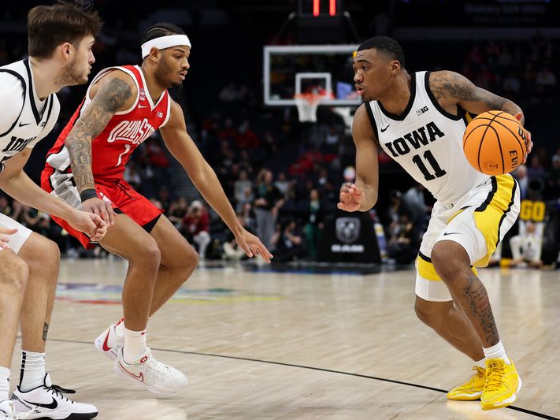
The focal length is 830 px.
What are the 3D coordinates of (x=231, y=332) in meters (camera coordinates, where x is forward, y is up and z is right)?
(7.41, -1.10, -0.43)

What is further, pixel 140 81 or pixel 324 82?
pixel 324 82

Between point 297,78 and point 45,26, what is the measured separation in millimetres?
12556

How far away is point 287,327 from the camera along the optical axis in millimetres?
7801

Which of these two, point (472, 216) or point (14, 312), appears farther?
point (472, 216)

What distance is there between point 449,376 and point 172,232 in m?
2.05

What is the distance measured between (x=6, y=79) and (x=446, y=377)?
329cm

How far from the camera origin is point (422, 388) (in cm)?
501

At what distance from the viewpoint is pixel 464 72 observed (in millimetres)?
25164

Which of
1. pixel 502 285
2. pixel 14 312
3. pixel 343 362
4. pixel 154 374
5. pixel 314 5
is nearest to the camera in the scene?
pixel 14 312

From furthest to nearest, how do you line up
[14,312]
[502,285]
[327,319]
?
[502,285]
[327,319]
[14,312]

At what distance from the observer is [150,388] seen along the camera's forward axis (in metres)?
4.77

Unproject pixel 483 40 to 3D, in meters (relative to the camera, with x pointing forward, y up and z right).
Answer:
(27.16, 5.59, 6.71)

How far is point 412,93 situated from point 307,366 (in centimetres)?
203

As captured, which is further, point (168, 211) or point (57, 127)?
point (57, 127)

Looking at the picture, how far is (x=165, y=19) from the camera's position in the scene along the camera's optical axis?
2947 centimetres

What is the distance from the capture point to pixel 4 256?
3.83 metres

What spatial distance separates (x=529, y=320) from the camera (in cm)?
824

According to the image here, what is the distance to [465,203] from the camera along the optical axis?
495cm

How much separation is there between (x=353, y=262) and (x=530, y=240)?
334cm

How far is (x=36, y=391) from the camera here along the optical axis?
13.9ft

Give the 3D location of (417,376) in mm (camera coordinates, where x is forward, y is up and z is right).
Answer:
(5412, -1092, 900)

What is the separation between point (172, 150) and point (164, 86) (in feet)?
1.65
